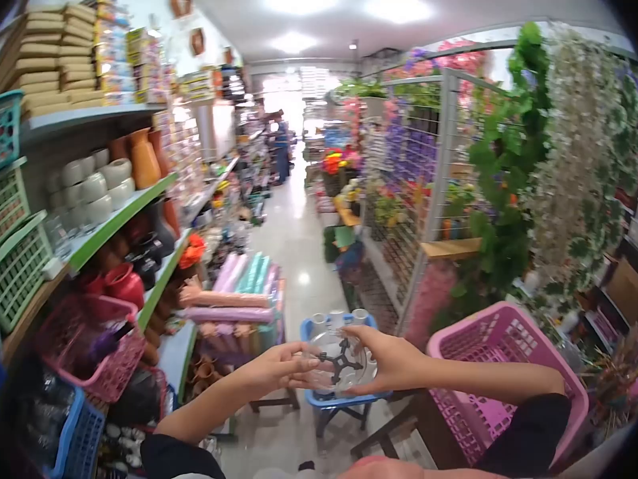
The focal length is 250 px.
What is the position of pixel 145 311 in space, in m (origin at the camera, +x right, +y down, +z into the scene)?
(-0.633, 0.268, 0.703)

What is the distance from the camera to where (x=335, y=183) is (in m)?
2.289

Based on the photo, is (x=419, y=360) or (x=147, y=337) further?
(x=147, y=337)

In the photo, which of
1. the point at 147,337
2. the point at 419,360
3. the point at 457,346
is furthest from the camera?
the point at 147,337

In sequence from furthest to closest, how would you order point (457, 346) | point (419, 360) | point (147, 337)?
point (147, 337), point (457, 346), point (419, 360)

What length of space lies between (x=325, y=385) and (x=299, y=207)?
13.247ft

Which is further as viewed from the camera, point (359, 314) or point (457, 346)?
point (359, 314)

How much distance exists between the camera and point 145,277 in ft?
2.594

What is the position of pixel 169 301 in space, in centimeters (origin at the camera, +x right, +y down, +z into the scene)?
(-93.2, 39.0, 129.3)

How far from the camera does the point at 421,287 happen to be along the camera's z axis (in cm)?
92.0

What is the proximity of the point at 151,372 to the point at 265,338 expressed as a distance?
1.576 ft

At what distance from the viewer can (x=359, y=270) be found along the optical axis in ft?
6.252

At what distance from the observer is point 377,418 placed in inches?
50.33

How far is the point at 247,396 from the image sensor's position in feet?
0.871

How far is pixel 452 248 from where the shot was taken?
0.765m

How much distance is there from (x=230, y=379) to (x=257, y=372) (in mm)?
41

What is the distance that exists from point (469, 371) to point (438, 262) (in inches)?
27.40

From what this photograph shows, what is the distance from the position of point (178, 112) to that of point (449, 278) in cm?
180.5

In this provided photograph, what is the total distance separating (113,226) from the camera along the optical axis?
0.609m

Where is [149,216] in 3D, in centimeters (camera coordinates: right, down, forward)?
(-76.1, -10.4, 90.6)

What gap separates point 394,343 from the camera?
0.296 meters

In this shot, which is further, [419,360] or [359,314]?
[359,314]

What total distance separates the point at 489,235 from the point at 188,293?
0.998 m
